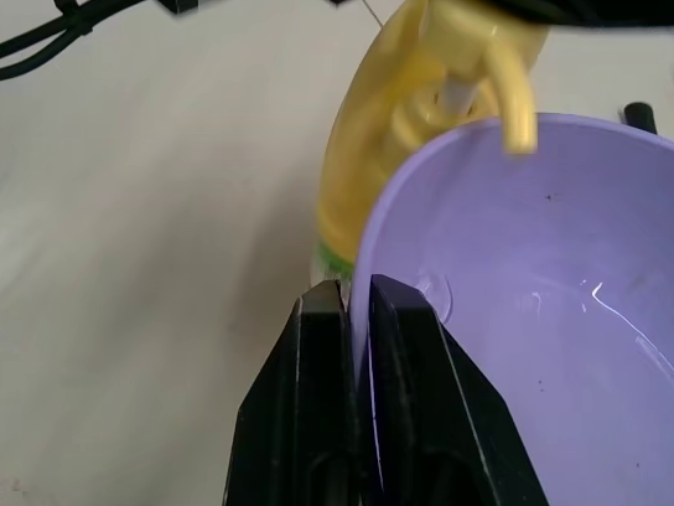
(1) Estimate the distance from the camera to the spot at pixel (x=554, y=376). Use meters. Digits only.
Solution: 0.132
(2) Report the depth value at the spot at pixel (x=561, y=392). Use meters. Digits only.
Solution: 0.131
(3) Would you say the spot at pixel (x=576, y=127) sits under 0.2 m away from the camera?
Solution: Yes.
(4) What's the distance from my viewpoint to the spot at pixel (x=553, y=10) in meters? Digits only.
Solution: 0.094
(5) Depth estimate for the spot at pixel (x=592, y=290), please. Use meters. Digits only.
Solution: 0.141
